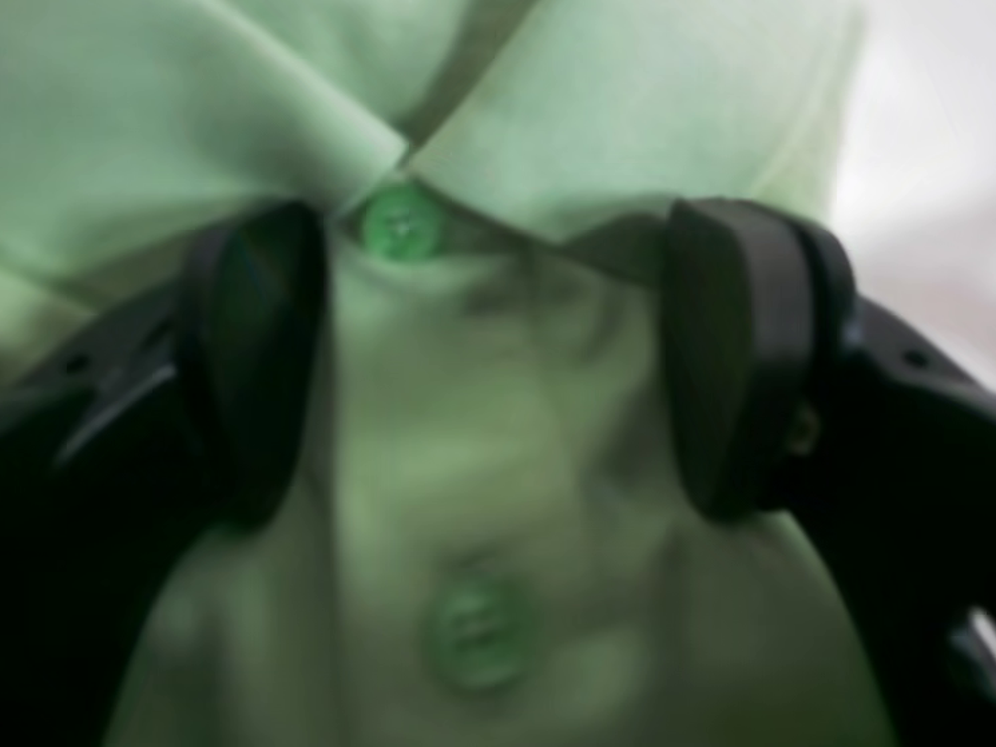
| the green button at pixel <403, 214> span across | 1 cm |
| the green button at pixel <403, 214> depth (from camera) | 10 cm |
